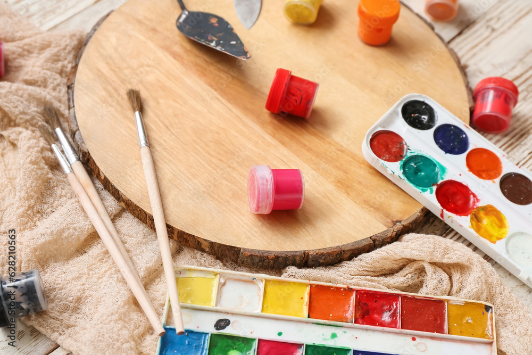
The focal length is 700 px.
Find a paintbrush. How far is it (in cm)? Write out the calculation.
Location: (157, 210)
Opposite edges: (132, 89), (181, 333)
Apparent size = √((181 − 132)² + (333 − 89)²) = 249 px
Physical size ≈ 16.2 cm
Distance from the camera = focal length × physical size ÷ apparent size = 700 × 16.2 ÷ 249 = 45.5 cm
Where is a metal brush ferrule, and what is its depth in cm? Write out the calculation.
Location: (67, 146)
Opposite edges: (57, 128), (75, 162)
Apparent size = √((75 − 57)² + (162 − 128)²) = 38 px
Physical size ≈ 2.7 cm
Distance from the camera = focal length × physical size ÷ apparent size = 700 × 2.7 ÷ 38 = 49.7 cm
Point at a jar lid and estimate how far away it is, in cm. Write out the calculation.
Location: (260, 189)
Opposite edges: (260, 165), (260, 214)
Apparent size = 214 − 165 = 49 px
Physical size ≈ 3.1 cm
Distance from the camera = focal length × physical size ÷ apparent size = 700 × 3.1 ÷ 49 = 44.3 cm
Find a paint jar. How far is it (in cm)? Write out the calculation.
Location: (274, 189)
Opposite edges: (247, 189), (304, 189)
Apparent size = 304 − 247 = 57 px
Physical size ≈ 3.7 cm
Distance from the camera = focal length × physical size ÷ apparent size = 700 × 3.7 ÷ 57 = 45.4 cm
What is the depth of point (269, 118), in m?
0.50
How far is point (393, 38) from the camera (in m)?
0.55
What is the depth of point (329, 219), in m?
0.47
